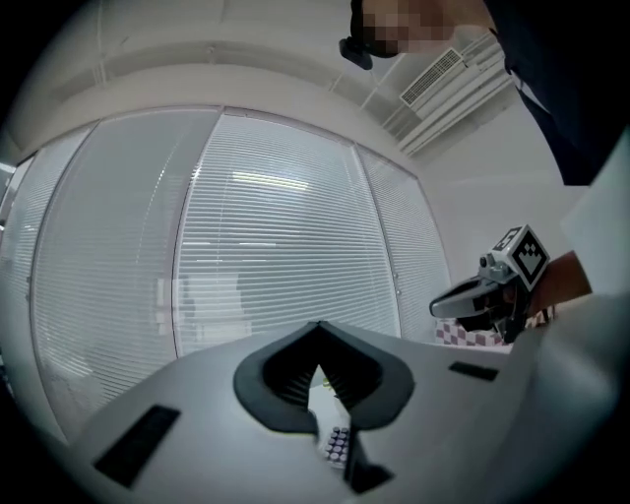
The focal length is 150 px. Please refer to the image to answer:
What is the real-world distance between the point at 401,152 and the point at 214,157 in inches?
76.87

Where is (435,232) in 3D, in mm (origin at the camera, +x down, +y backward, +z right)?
(-206, -1289, 1243)

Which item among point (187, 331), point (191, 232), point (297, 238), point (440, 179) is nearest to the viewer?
point (187, 331)

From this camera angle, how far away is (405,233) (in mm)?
992

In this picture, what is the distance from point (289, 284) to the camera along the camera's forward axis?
1.766ft

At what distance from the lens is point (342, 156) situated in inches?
35.87

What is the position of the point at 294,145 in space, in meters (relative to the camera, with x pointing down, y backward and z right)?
(-0.623, -0.745, -0.121)

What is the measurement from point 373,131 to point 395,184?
2.463 feet

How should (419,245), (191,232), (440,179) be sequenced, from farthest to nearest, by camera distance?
(440,179) → (419,245) → (191,232)

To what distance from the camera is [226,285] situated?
439 millimetres

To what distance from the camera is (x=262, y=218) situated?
21.87 inches

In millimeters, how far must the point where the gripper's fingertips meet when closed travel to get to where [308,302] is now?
465

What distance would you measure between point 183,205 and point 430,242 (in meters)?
1.722

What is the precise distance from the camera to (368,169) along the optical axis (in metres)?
1.005

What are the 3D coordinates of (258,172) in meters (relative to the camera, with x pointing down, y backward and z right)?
(-0.361, -0.597, -0.258)

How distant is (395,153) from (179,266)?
2.027m

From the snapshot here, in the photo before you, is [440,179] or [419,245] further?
[440,179]

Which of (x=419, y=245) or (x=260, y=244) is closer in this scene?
(x=260, y=244)

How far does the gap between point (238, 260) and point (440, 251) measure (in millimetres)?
1710

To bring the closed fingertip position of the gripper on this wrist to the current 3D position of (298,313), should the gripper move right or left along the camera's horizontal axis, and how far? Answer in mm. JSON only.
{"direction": "left", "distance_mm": 70}

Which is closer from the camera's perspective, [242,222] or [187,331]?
[187,331]

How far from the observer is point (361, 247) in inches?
29.90

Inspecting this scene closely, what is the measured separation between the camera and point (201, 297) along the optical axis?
391 millimetres

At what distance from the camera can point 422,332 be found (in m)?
0.843

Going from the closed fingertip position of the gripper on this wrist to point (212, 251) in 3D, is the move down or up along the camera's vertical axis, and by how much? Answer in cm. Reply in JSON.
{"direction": "up", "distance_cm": 5.7}

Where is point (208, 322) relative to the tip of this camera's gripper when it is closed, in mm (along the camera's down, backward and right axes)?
(166, -271, -345)

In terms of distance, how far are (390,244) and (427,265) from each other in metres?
0.504
